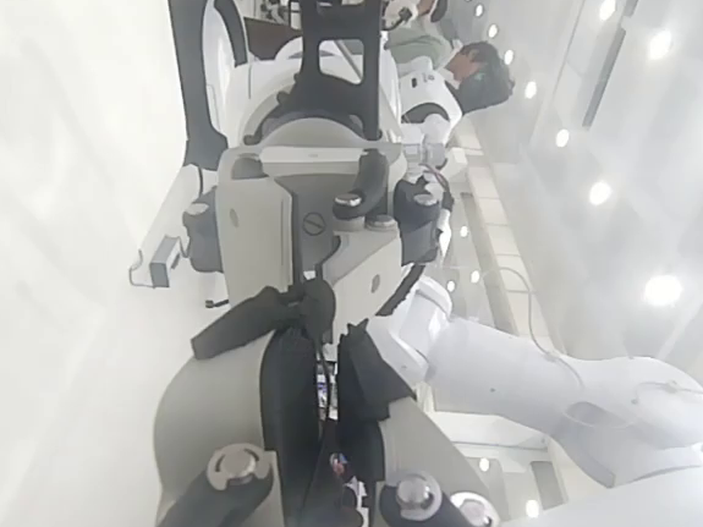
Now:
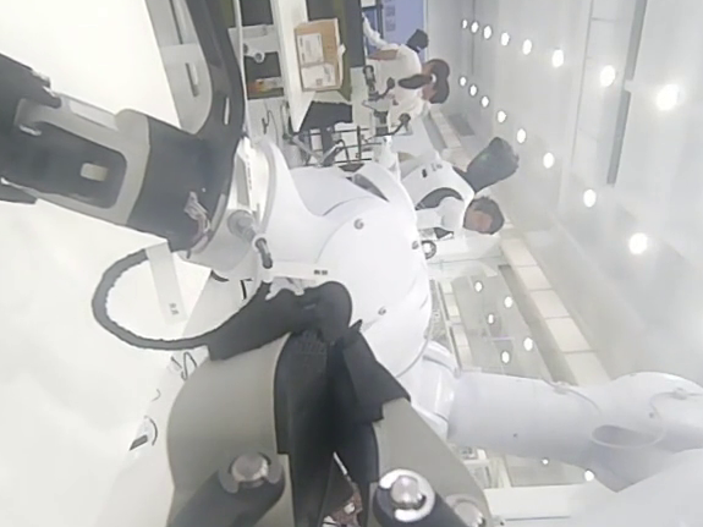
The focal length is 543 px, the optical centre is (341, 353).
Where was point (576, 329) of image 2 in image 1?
[523, 271]
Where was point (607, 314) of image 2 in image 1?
[554, 261]
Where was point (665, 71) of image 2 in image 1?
[664, 14]
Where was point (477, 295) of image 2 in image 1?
hidden
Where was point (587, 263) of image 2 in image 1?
[546, 206]
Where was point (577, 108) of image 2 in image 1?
[569, 37]
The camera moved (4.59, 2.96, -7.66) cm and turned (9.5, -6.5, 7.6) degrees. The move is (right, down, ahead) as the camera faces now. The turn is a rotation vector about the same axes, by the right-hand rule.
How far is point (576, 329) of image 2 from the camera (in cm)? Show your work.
Match in image 1: (523, 271)
Lens distortion: small
With the camera's turn undone = (523, 271) rotated by (-9.5, 6.5, -7.6) degrees = (584, 332)
Parallax in x = 584 - 576 = 8 px, too small to triangulate
Depth by eye ≈ 551.3 cm
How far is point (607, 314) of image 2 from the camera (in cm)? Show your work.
Match in image 1: (554, 261)
Lens distortion: small
With the camera's turn undone = (554, 261) rotated by (-9.5, 6.5, -7.6) degrees = (615, 317)
Parallax in x = 615 - 607 = 8 px, too small to triangulate
Depth by eye ≈ 531.0 cm
